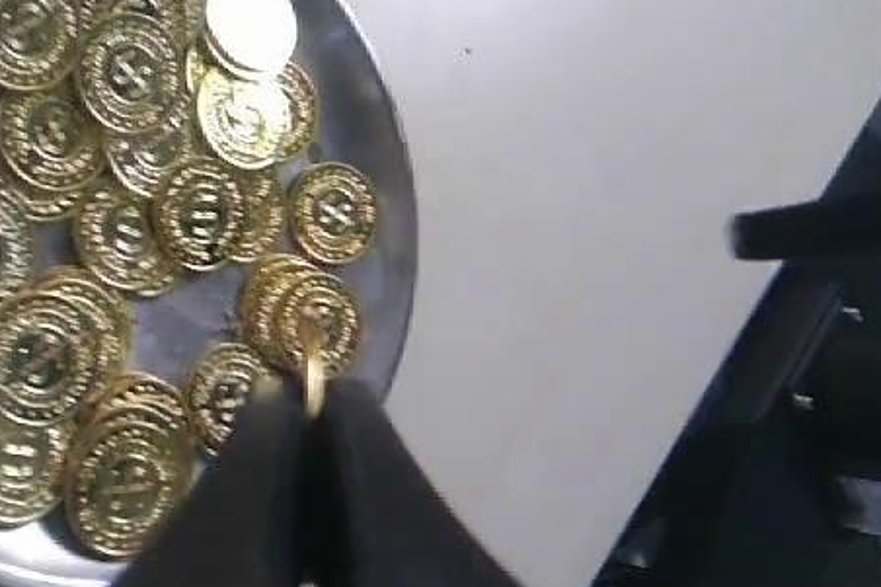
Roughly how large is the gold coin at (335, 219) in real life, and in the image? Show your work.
Actual size ~ 3.4 cm
Endpoints: (335, 162), (335, 264)
Size in the image = 264 - 162 = 102 px
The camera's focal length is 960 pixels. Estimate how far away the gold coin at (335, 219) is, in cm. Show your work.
Distance = focal length * actual size / size in the image = 960 * 3.4 / 102 = 32.0 cm
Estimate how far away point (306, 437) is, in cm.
10.1
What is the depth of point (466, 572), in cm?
7.6
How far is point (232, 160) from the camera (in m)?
0.295
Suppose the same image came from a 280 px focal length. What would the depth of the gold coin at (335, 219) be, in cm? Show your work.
Distance = focal length * actual size / size in the image = 280 * 3.4 / 102 = 9.3 cm
